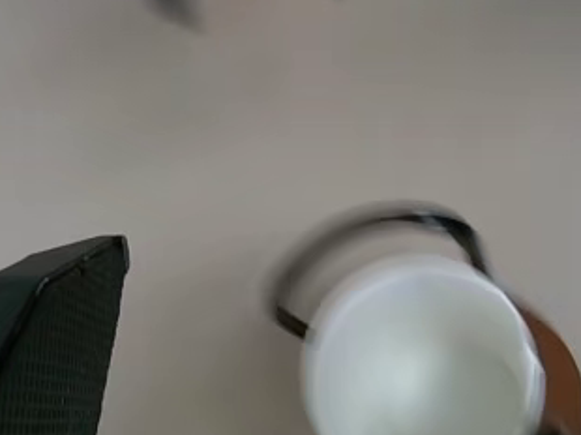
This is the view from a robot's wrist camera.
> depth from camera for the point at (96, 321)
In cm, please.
9.2cm
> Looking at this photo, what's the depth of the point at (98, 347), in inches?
3.6in
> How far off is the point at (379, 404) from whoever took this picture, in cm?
24.1cm
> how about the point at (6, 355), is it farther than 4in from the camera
No
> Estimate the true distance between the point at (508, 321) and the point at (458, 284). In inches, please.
0.8in
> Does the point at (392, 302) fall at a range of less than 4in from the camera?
No
